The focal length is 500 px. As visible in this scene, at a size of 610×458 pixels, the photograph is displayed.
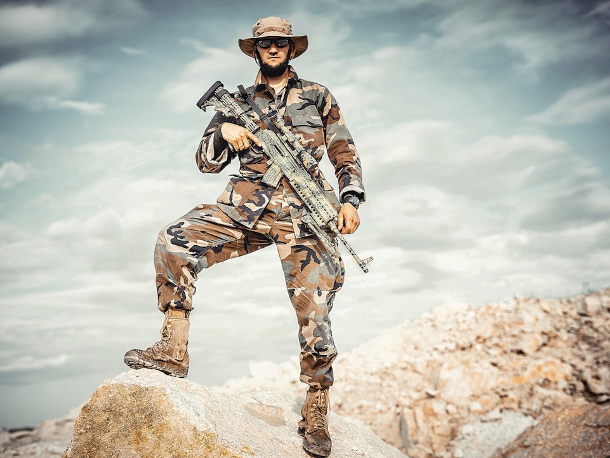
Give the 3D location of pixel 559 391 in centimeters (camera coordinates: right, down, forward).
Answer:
(350, 223, 690)

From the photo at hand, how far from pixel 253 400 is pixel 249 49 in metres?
3.28

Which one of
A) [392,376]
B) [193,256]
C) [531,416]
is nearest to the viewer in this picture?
[193,256]

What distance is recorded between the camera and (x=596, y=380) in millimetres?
6904

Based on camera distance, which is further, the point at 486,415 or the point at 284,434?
the point at 486,415

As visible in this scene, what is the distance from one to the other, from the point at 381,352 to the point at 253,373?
110 inches

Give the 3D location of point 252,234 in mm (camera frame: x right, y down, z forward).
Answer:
(-437, 46, 4112)

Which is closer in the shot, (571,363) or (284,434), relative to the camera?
(284,434)

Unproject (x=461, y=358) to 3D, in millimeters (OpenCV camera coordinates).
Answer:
(2619, 2163, 8373)

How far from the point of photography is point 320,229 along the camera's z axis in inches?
159

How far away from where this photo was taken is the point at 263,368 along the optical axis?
10763 millimetres

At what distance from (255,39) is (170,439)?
3.13 meters

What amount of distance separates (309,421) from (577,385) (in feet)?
15.8

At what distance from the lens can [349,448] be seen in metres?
4.49

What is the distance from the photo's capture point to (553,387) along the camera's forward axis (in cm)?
709

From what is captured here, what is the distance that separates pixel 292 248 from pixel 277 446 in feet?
4.89

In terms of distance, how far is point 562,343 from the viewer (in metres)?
7.92

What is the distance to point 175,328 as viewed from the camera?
12.1 feet

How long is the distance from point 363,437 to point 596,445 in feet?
8.05

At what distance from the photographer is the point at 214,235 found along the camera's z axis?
390cm

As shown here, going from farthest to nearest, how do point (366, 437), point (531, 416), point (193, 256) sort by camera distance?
1. point (531, 416)
2. point (366, 437)
3. point (193, 256)

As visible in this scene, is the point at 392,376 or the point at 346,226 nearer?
the point at 346,226

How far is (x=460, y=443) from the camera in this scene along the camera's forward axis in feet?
22.0
